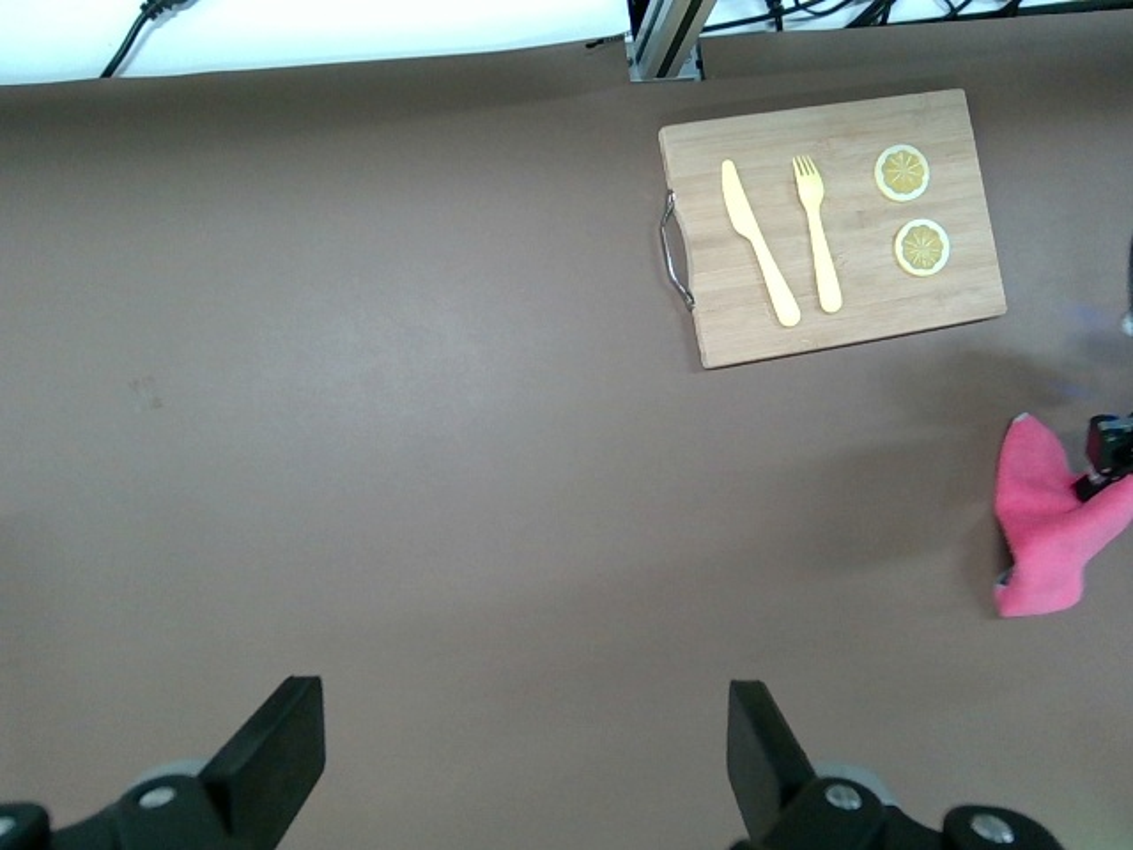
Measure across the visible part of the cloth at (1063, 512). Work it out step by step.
Actual size ≈ 17.1 cm
Opposite edges: (1063, 447), (1063, 610)
Apparent size = 610 - 447 = 163 px
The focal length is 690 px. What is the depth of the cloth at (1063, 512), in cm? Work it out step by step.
Depth = focal length · actual size / apparent size = 690 · 17.1 / 163 = 72.4 cm
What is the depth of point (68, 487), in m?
0.602
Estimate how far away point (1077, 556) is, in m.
0.676
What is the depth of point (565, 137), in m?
0.666
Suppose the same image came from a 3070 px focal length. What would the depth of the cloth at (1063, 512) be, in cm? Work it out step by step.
Depth = focal length · actual size / apparent size = 3070 · 17.1 / 163 = 322.1 cm
